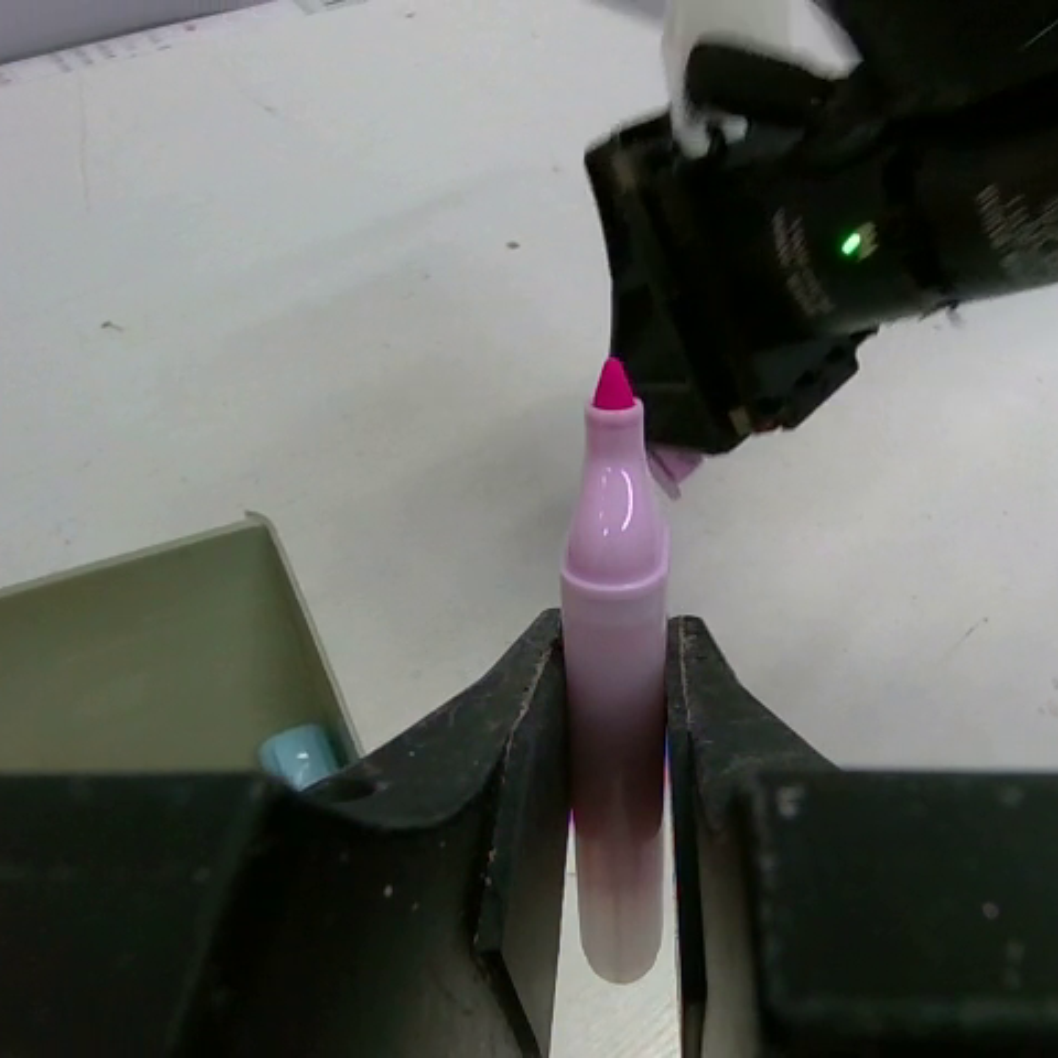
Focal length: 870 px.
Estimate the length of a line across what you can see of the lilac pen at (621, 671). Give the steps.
Real span ~ 1.3 cm
Endpoints: (567, 670), (662, 672)
Span in the image = sqrt((662 - 567)**2 + (672 - 670)**2) = 95 px
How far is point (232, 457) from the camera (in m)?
0.387
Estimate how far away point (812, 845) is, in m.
0.032
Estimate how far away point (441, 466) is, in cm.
41.2
